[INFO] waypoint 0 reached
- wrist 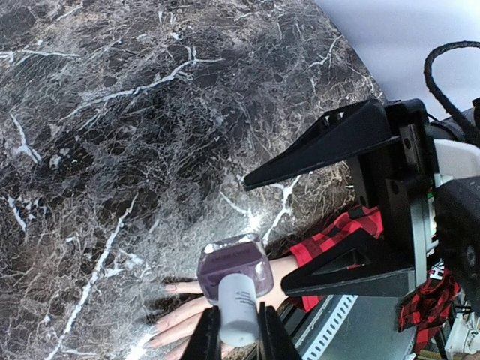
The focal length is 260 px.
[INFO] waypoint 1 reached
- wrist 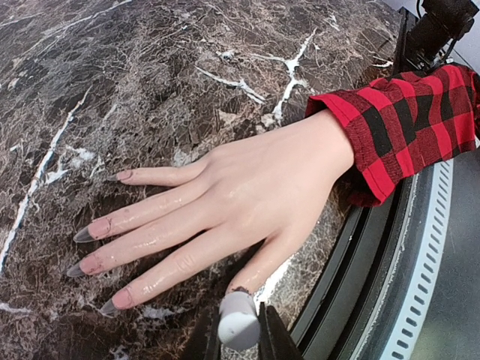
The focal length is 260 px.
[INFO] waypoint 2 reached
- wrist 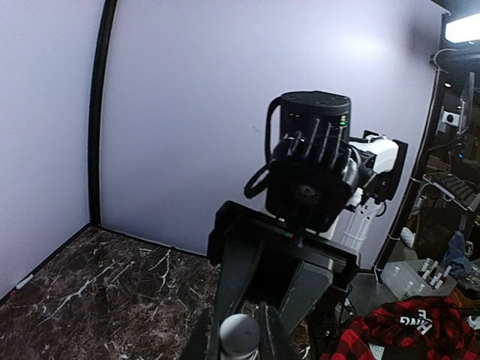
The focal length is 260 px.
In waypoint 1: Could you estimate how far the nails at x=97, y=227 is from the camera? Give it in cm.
12.5

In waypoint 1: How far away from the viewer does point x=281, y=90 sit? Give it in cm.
22.8

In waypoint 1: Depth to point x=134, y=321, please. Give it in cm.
13.9

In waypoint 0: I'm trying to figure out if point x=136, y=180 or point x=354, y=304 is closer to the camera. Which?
point x=136, y=180

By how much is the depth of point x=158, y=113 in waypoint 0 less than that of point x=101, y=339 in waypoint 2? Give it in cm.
12.3

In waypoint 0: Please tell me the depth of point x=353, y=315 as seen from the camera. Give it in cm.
37.6

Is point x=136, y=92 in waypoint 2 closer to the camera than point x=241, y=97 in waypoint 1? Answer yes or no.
no

